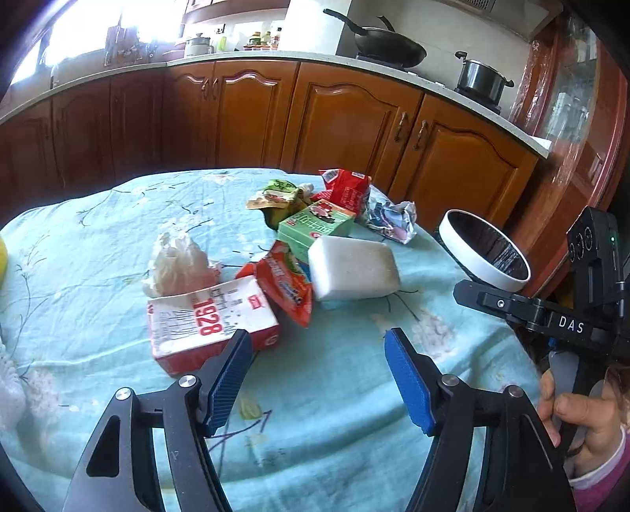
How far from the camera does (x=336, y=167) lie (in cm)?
88.6

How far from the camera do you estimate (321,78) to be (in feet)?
2.245

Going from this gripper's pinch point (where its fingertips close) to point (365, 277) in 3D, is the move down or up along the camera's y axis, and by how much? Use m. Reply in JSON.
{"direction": "up", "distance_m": 0.029}

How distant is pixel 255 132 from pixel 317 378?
1048 millimetres

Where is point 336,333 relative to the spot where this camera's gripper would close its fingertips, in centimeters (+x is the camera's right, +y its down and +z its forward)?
(1.5, 1.9, 7.6)

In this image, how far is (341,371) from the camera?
7.06 inches

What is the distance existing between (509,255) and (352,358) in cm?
43.2

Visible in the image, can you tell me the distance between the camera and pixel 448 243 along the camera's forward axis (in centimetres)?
35.8

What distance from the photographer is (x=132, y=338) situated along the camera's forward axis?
15.9 centimetres

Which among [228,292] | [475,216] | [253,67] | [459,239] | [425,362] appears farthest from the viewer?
[253,67]

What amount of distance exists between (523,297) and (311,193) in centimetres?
33.4

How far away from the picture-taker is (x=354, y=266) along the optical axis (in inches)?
8.87

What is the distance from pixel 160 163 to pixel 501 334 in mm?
1762

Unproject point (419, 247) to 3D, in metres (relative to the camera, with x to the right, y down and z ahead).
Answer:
(0.149, -0.035, 0.343)

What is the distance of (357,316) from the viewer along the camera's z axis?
226 millimetres

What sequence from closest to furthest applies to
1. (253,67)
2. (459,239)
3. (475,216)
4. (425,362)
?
1. (425,362)
2. (459,239)
3. (475,216)
4. (253,67)

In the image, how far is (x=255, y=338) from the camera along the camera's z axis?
159 mm

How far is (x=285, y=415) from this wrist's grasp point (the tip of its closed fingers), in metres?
0.067

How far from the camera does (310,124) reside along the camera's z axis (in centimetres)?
81.5

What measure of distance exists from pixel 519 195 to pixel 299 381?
924 mm

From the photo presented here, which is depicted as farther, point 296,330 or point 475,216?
point 475,216

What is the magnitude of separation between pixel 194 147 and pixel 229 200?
109.2cm

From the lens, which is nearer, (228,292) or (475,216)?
(228,292)

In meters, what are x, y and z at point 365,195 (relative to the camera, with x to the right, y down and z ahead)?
(0.066, -0.106, 0.328)

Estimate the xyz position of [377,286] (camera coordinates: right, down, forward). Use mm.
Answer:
(55, 14, 225)

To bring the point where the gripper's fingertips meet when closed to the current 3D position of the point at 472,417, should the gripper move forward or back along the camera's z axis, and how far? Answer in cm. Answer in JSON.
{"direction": "back", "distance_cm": 7.7}

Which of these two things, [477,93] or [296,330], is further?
[477,93]
